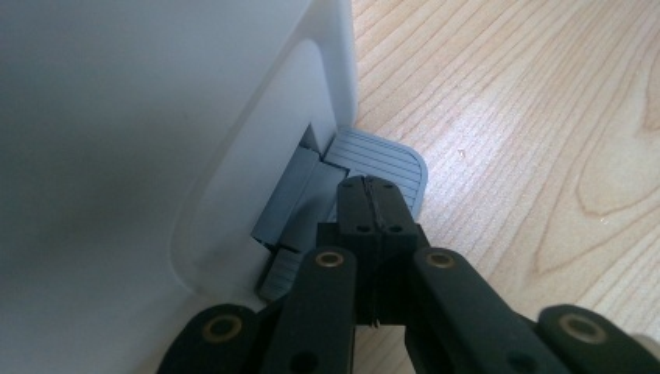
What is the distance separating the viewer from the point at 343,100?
101mm

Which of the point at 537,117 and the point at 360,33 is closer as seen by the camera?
the point at 537,117

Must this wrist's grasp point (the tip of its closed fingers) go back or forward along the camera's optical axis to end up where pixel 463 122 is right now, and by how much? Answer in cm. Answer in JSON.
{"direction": "forward", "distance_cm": 2.3}

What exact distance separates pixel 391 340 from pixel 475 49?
0.420 ft

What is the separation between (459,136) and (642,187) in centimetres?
6.2

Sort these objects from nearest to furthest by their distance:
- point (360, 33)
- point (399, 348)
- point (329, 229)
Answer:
point (329, 229)
point (399, 348)
point (360, 33)

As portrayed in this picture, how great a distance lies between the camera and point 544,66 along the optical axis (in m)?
0.142

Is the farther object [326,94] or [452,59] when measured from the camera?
[452,59]

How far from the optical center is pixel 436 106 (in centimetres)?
14.2

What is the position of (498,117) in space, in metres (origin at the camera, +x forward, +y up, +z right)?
(0.135, 0.028, 0.068)

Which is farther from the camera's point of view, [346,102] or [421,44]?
[421,44]

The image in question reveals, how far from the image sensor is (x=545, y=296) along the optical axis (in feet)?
0.348

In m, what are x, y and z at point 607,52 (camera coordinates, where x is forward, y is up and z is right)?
(0.140, 0.056, 0.116)

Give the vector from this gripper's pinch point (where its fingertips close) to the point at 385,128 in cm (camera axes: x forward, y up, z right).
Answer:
(2.7, 3.2, 1.3)

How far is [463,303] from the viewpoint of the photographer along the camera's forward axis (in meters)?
0.057

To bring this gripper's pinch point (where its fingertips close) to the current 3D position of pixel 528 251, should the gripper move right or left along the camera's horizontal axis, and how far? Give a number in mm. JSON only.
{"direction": "right", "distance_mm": 57}

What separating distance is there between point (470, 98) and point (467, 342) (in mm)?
115

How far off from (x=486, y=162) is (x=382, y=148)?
46 millimetres

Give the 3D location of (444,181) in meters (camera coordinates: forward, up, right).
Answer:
(0.127, 0.002, 0.043)

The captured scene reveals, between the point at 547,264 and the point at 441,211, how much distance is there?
37mm

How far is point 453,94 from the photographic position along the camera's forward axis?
5.63 inches

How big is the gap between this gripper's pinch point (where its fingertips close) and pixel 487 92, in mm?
78

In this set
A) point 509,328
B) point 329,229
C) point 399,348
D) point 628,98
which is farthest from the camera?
point 628,98

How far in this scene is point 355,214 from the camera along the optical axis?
84 millimetres

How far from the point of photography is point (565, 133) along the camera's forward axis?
12.8 centimetres

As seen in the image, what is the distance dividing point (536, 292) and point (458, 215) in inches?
1.32

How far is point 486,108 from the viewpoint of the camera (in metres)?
0.138
